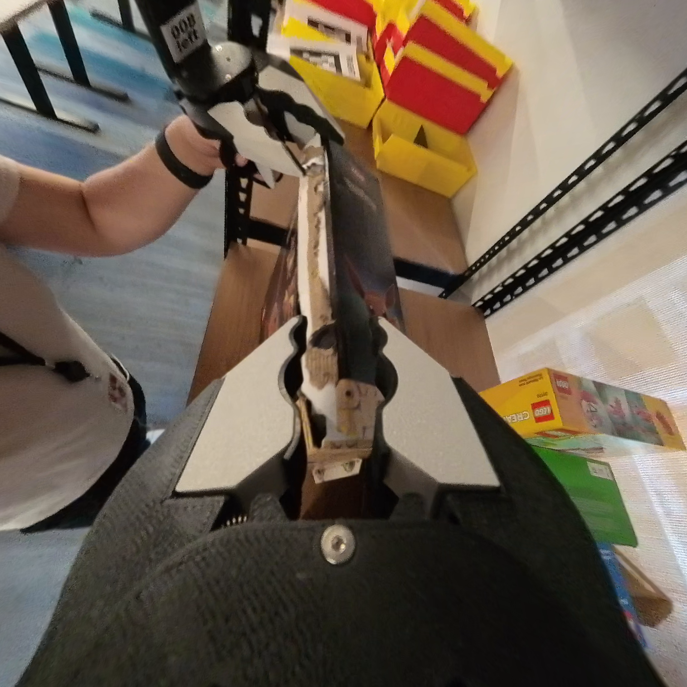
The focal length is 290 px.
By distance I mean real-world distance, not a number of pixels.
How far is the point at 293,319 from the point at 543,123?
0.868 meters

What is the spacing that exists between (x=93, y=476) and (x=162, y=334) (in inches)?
52.45

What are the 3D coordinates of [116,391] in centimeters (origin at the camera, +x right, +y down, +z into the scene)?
(-34.3, 7.3, 43.5)

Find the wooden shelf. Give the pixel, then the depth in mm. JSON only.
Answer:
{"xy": [238, 308], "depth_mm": 489}

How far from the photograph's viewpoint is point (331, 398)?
14.4 centimetres

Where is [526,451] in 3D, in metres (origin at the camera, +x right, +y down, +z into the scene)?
(0.045, 0.026, 0.071)

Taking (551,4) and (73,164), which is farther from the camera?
(73,164)

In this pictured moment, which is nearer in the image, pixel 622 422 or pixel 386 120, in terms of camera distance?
pixel 622 422

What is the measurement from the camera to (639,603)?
0.950 feet

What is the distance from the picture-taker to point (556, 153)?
2.021 ft

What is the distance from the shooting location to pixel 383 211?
275mm

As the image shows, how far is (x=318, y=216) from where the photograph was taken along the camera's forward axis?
0.205 metres

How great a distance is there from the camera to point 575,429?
0.276 m

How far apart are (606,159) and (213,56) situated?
2.074ft

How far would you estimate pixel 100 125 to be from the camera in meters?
2.039

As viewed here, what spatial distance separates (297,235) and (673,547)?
60.2 cm

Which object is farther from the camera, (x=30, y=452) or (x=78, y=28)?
(x=78, y=28)

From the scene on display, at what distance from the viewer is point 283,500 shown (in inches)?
15.06
